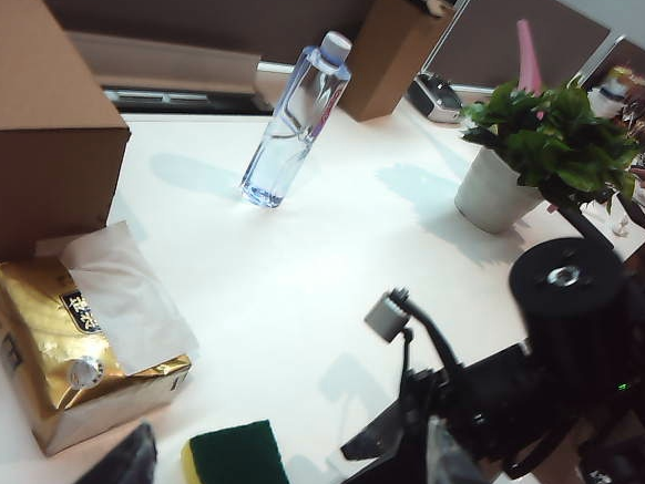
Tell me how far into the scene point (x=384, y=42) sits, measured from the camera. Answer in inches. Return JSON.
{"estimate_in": 37.8}
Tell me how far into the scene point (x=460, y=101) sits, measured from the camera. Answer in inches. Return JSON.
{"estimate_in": 52.4}
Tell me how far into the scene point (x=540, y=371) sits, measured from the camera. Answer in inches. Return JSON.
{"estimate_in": 12.2}
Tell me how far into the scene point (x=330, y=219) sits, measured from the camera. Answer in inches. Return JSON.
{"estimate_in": 28.8}
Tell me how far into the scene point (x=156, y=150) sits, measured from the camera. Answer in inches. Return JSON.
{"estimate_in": 26.1}
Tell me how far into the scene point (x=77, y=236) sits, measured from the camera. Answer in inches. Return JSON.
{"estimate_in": 16.5}
